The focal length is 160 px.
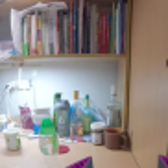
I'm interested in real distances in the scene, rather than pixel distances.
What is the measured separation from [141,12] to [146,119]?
0.433 m

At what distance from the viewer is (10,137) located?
0.698m

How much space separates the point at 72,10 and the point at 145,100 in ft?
1.965

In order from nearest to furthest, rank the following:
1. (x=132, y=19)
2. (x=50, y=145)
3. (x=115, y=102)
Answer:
(x=50, y=145)
(x=132, y=19)
(x=115, y=102)

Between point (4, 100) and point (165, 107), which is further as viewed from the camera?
point (4, 100)

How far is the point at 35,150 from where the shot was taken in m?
0.735

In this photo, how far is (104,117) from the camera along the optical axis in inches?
37.06

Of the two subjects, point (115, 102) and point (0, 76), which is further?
point (0, 76)

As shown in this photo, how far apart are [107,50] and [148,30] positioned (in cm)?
35.1

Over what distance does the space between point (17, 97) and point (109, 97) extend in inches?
28.78

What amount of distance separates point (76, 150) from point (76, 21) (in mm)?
649

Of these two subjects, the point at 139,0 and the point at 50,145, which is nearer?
the point at 50,145

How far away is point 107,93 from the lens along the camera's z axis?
118.1cm

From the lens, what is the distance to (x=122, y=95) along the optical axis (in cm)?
84.5

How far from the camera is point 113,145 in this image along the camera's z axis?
742 mm

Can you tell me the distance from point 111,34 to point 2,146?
0.838 m

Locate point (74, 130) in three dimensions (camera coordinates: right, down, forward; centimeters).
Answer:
(-6.0, 25.9, 89.9)

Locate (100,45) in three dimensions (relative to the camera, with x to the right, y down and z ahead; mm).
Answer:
(82, -207, 843)

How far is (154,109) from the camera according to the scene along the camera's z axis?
44.2cm

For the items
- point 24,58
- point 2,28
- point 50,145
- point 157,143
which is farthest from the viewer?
point 2,28

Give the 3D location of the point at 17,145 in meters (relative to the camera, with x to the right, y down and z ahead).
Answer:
(-0.349, 0.286, 0.715)

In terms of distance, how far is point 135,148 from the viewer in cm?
63.1

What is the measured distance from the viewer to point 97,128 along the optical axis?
0.803m
